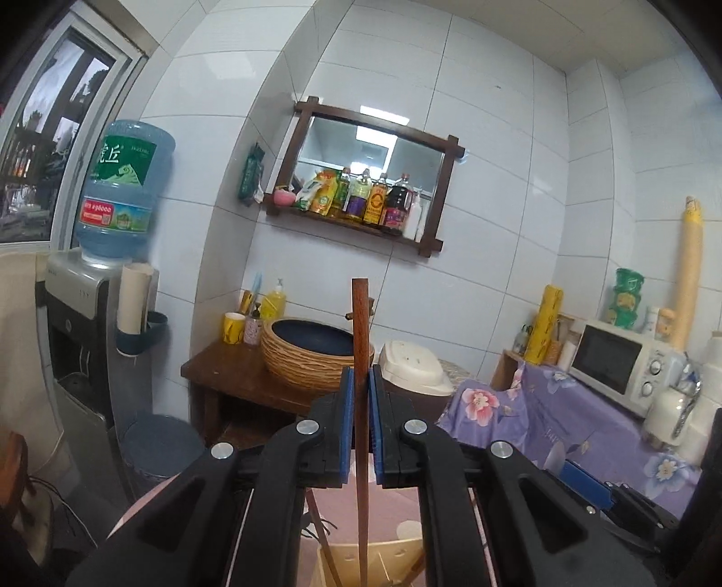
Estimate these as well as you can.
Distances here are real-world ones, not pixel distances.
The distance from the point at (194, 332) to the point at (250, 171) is 55 centimetres.
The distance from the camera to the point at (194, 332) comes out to 77 centimetres.
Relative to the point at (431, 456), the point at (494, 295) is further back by 115 centimetres.
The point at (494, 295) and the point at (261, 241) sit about 109 centimetres from each other.
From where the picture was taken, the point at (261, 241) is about 111 centimetres away.
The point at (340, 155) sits 108 centimetres from the camera.
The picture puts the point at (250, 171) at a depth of 79 centimetres.
